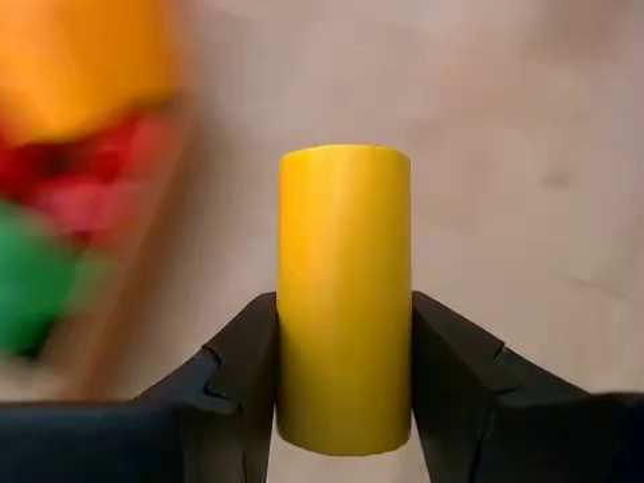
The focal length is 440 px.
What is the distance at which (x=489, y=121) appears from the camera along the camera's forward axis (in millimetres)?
227

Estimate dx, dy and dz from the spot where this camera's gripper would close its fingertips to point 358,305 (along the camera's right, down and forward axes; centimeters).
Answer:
(0.4, -0.8, -2.9)

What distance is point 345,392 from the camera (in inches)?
3.09

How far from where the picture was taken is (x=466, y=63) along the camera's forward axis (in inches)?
9.12

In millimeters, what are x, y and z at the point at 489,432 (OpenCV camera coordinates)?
(24, 27, 63)

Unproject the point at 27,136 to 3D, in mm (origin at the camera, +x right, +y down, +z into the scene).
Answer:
(-110, -39, 154)

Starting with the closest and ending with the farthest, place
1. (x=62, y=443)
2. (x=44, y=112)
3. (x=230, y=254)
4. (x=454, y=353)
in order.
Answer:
(x=62, y=443) → (x=454, y=353) → (x=44, y=112) → (x=230, y=254)

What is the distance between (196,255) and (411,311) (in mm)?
140

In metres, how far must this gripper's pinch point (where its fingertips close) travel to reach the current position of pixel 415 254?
0.112

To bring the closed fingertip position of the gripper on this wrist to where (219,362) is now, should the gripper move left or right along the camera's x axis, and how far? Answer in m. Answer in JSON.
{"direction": "left", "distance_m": 0.019}

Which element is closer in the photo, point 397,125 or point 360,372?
point 360,372

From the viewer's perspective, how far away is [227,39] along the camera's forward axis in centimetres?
22.8

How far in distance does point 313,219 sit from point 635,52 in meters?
0.244

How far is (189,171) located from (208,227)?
3.1 cm

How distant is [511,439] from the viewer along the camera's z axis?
0.058 m

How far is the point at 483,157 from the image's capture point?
0.732 feet

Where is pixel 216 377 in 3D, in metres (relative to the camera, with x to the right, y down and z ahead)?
(-0.016, 0.020, 0.063)

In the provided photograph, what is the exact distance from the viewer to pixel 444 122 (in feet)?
0.740

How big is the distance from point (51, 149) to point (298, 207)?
0.127m

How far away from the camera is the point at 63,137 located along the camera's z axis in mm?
157

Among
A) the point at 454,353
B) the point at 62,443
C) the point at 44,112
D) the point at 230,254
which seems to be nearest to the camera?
the point at 62,443

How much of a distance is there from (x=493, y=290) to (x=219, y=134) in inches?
6.09

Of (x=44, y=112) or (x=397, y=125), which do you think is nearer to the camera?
(x=44, y=112)

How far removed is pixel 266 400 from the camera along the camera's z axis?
80 millimetres

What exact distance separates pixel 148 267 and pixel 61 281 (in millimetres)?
60

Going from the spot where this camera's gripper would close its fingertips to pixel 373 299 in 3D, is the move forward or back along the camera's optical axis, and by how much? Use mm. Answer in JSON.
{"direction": "back", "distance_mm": 28}
